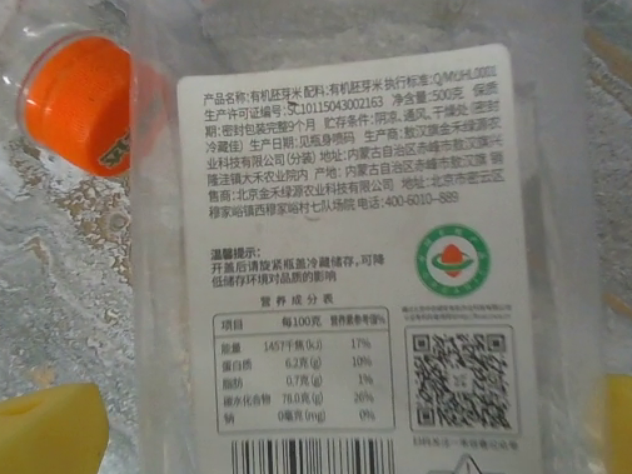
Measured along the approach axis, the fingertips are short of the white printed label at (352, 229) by 8 mm.
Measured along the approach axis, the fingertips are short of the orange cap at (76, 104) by 37 mm.
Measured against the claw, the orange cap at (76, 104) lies left.
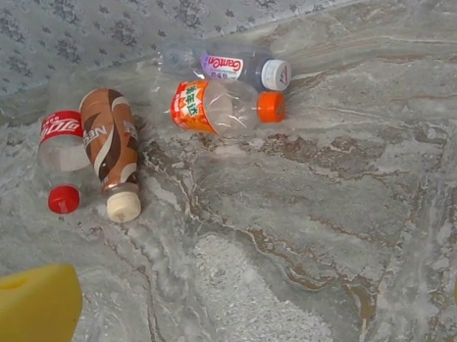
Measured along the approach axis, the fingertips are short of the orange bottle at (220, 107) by 284 mm.
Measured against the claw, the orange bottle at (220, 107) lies left.
